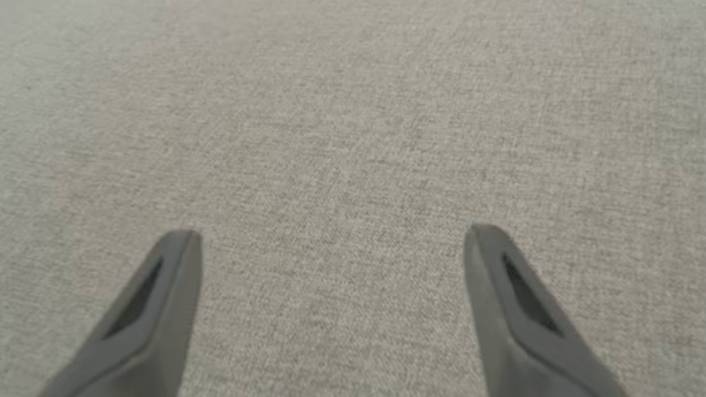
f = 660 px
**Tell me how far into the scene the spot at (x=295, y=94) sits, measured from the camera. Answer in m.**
Approximately 0.242 m.

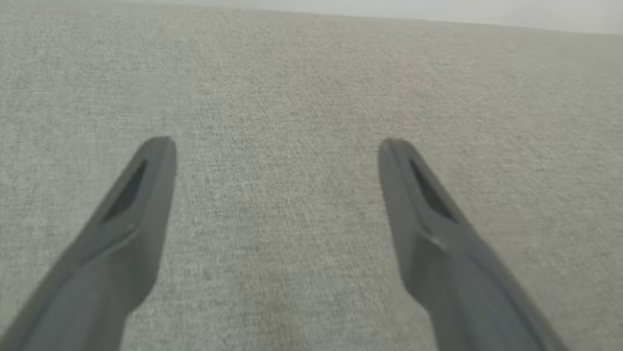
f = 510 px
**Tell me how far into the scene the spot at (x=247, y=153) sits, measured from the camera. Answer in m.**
Approximately 0.198 m.

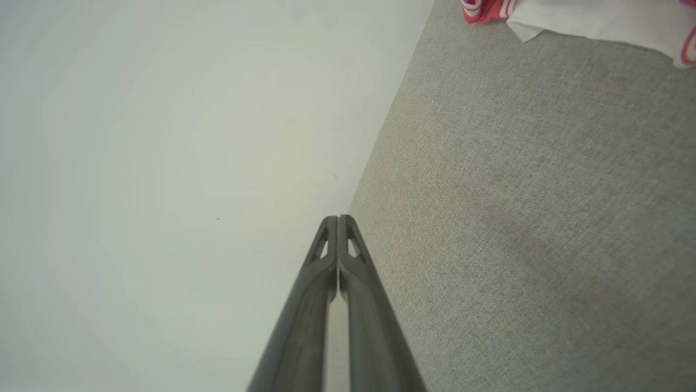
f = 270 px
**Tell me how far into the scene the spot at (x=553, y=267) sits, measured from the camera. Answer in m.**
Approximately 0.134 m.

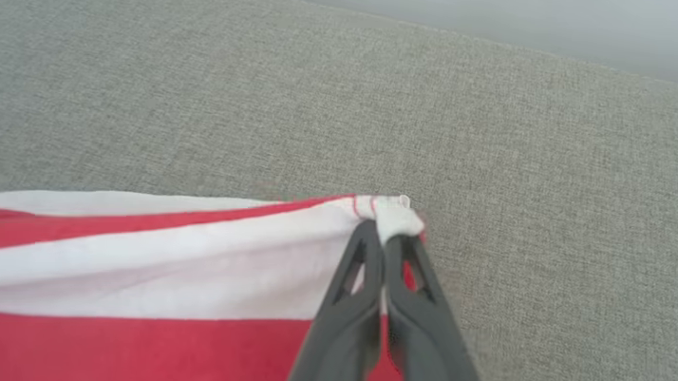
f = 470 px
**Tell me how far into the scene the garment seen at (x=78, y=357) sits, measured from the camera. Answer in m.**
Approximately 0.168 m.

